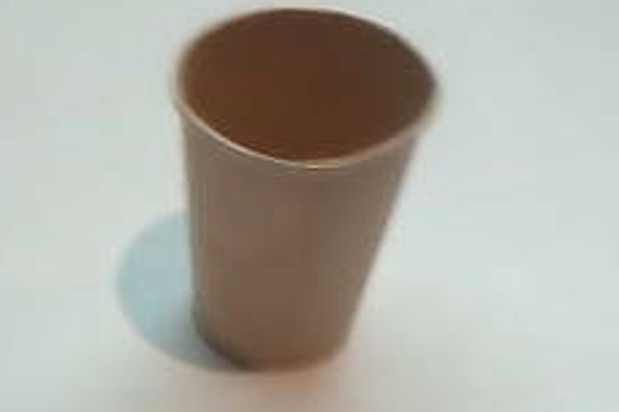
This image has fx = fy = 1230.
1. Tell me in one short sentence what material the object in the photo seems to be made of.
It seems to be made of paper or thin card.
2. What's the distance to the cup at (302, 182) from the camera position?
The distance from the camera to the cup at (302, 182) is 31.0 centimeters.
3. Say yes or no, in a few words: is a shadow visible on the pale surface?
Yes, a shadow is visible.
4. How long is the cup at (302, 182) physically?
From one end to the other, the cup at (302, 182) is roughly 10.8 centimeters.
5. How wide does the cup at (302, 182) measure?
The true width of the cup at (302, 182) is 6.1 centimeters.
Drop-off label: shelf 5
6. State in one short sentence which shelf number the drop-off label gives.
The label gives shelf 5.
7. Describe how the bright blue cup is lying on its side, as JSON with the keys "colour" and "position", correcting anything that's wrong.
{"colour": "brown, not bright blue", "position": "standing upright, not lying on its side"}
